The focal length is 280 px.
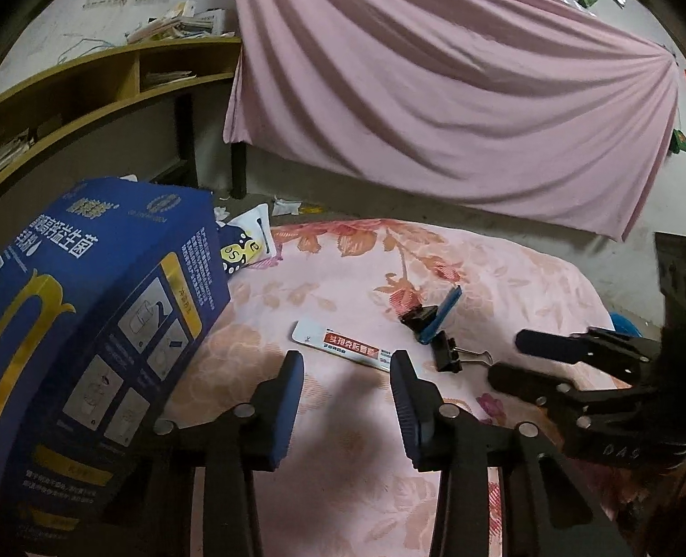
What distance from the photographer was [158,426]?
0.193 feet

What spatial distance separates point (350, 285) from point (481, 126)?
90.1cm

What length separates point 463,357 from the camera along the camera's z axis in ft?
0.531

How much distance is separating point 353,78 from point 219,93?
578 millimetres

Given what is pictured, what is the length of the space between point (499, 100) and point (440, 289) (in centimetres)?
89.4

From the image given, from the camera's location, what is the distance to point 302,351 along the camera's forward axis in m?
0.139

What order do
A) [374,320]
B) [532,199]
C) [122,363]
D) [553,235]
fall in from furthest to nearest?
[553,235] > [532,199] > [374,320] > [122,363]

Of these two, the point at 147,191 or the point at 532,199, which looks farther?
the point at 532,199

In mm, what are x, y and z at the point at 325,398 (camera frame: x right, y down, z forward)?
(-9, 57, 123)

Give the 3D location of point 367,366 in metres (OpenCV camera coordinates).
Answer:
(0.013, 0.045, 0.137)

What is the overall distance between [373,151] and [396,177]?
12.2 centimetres

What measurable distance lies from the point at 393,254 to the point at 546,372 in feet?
0.534

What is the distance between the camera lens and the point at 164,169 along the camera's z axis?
968 millimetres

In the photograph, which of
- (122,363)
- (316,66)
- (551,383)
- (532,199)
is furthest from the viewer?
(532,199)

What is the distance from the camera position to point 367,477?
0.324ft

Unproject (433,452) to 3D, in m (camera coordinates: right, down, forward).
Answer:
(0.025, 0.048, 0.062)

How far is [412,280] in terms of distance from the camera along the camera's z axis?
21.3cm

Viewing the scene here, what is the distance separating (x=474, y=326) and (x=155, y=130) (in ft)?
4.101

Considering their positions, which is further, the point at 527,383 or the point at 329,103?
the point at 329,103

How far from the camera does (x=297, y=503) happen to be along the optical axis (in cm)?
8.6

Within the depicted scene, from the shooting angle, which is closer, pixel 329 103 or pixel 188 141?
pixel 329 103

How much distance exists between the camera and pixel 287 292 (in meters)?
0.174

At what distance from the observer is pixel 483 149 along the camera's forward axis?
0.796 m
